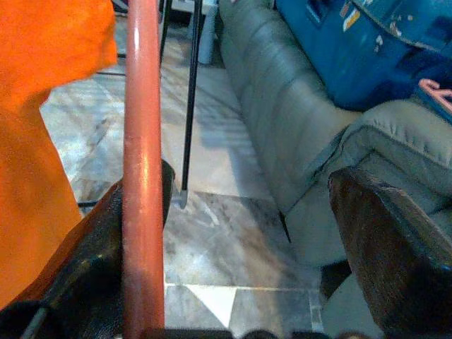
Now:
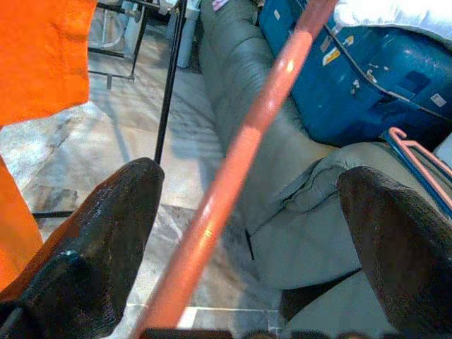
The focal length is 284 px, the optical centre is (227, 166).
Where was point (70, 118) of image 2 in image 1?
[106, 118]
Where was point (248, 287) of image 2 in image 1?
[286, 268]
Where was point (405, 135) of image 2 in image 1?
[437, 86]
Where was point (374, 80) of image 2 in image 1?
[398, 33]
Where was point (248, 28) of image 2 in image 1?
[266, 13]
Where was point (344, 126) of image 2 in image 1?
[370, 89]
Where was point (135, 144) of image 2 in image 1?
[166, 138]
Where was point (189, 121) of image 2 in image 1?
[216, 114]
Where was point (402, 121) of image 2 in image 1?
[435, 75]
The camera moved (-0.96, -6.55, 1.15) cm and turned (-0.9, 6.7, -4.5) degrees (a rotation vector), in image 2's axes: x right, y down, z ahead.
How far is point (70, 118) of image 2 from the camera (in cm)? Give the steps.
Match in image 1: (106, 118)
Lens distortion: small
Without the rotation = (106, 118) rotated by (0.9, -6.7, 4.5) degrees = (69, 99)
Shift in y = 99 − 118 = -19 px
Pixels from centre = 99 − 166 = -67 px
Depth = (focal length × move down − pixels from centre × move ahead) / shift = (284 × (-6.55) − (-67) × 1.15) / (-19) = (-1860.2 − (-77.05)) / (-19) = -1783.15 / (-19) = 93.9 cm
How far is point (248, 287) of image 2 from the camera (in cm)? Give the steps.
Match in image 1: (286, 268)
Lens distortion: small
Without the rotation = (286, 268) rotated by (0.9, -6.7, 4.5) degrees = (244, 264)
Shift in y = 264 − 287 = -23 px
Pixels from centre = 264 − 166 = 98 px
Depth = (focal length × move down − pixels from centre × move ahead) / shift = (284 × (-6.55) − 98 × 1.15) / (-23) = (-1860.2 − 112.7) / (-23) = -1972.9 / (-23) = 85.8 cm
